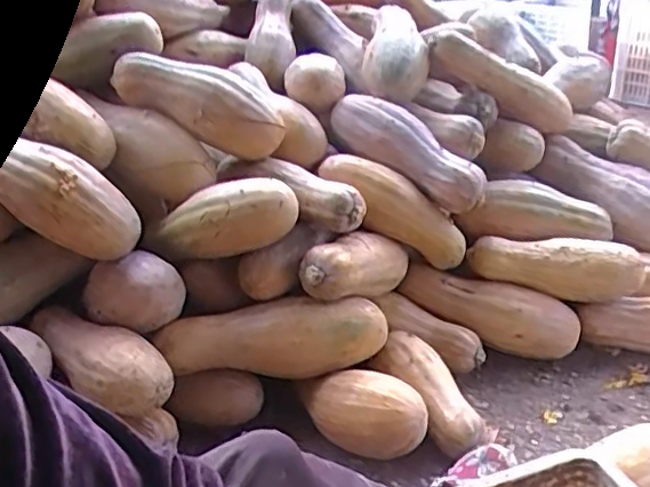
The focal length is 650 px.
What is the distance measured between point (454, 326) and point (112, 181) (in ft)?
2.202

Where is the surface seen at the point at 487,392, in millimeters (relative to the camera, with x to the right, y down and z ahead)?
(297, 273, 1201)

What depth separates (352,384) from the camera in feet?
3.409

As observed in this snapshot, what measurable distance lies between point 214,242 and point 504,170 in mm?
741

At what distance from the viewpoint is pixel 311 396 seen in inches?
43.01

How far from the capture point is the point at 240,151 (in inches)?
45.20

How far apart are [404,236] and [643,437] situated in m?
0.500

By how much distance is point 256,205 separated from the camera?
1.038m

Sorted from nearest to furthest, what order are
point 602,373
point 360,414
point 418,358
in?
point 360,414
point 418,358
point 602,373

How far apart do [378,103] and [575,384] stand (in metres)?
0.641

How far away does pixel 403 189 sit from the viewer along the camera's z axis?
3.853ft

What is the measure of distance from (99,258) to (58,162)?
6.40 inches

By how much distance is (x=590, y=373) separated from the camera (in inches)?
48.97

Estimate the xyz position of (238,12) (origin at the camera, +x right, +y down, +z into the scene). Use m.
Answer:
(-0.201, -0.536, 1.513)

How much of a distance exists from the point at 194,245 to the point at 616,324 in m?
0.803

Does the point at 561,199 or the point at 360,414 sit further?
the point at 561,199

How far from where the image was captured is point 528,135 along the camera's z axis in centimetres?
135.6

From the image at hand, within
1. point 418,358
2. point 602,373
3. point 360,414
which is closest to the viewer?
point 360,414

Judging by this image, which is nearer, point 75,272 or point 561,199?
point 75,272

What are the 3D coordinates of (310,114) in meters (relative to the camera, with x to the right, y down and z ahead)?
(-0.028, -0.240, 1.221)

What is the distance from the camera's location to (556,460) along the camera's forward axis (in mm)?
749

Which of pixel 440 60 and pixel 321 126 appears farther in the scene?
pixel 440 60

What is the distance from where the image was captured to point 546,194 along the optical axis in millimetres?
1311
